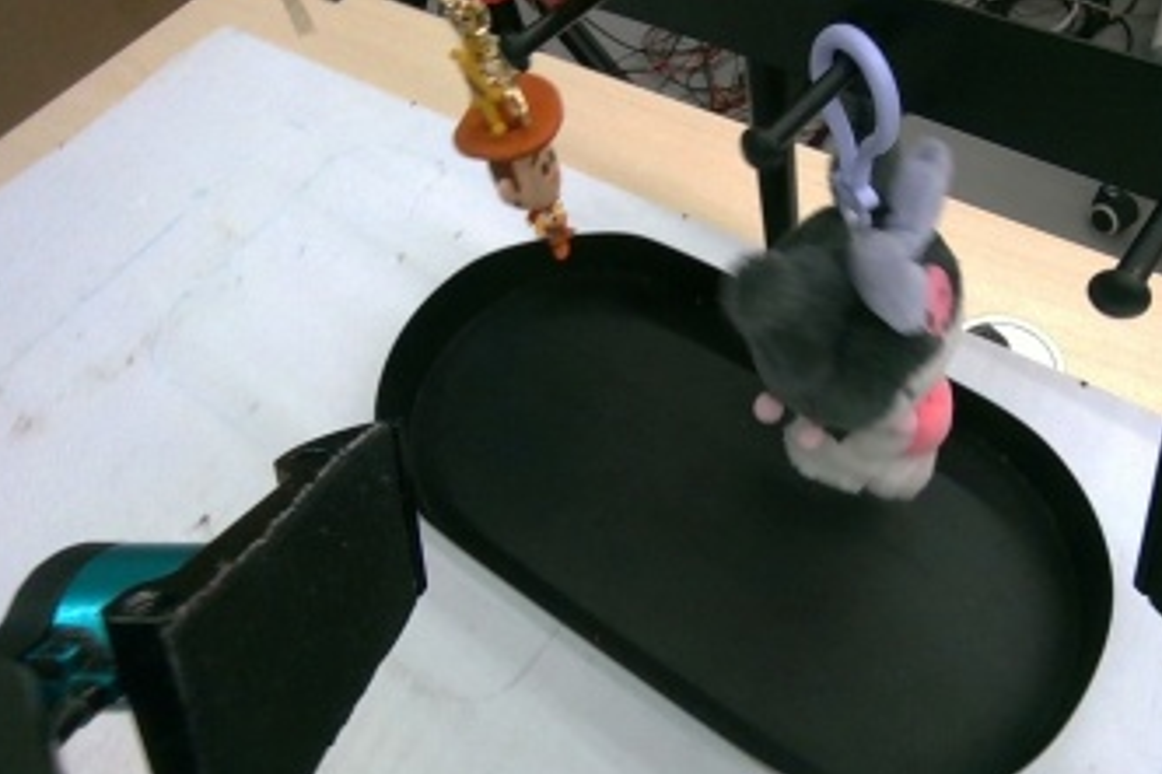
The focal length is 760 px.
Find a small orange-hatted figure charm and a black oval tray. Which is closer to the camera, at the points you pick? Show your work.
Small orange-hatted figure charm: pixel (512, 117), depth ≈ 24.8 cm
Black oval tray: pixel (869, 632), depth ≈ 27.5 cm
Compare the depths: 24.8 < 27.5
Closer to the camera: small orange-hatted figure charm
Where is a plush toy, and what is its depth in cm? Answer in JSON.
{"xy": [841, 302], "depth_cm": 20.0}
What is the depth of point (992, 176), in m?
1.200
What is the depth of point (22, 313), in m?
0.409
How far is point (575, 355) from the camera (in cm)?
34.9
